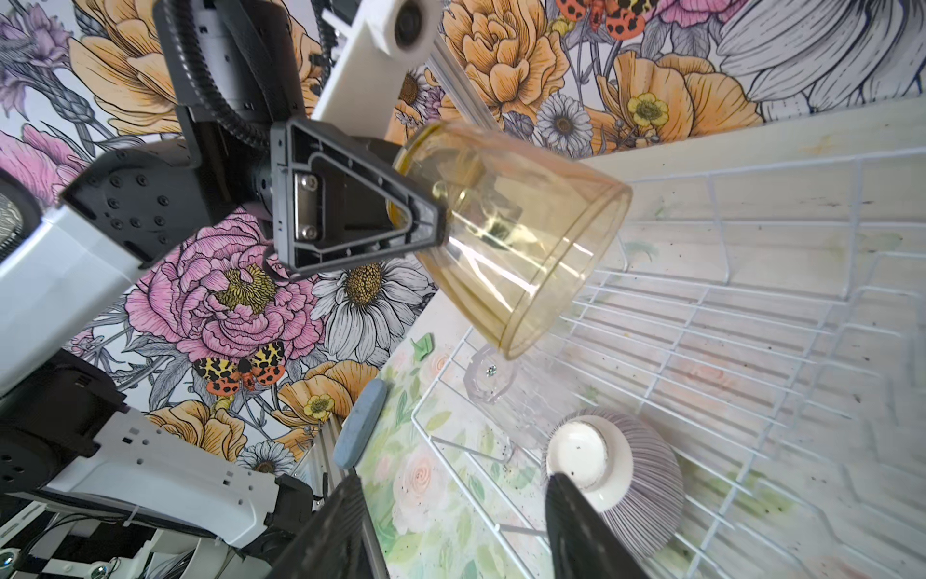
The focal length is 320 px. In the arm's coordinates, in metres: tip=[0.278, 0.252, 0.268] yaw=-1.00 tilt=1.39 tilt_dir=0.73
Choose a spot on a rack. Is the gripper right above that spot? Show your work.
Rack: at (741, 326)
Spot straight below the gripper: below the image
Gap right in the image ~ 0.135 m
Gap up in the image ~ 0.176 m
Image right, in the arm's axes = (cos(yaw), sin(yaw)) = (cos(-1.00), sin(-1.00)) = (0.540, -0.841)
Image up, in the arm's axes = (-sin(yaw), cos(yaw)) = (0.841, 0.540)
Move = gap right * image right + gap up * image up = 0.135 * (0.540, -0.841) + 0.176 * (0.841, 0.540) = (0.221, -0.018) m
Goal = tip + move = (0.278, 0.252) + (0.221, -0.018) = (0.499, 0.234) m
Length of the move = sqrt(0.221**2 + (-0.018)**2) = 0.222 m
Lined up (within 0.02 m)? 0.222 >= 0.02, so no
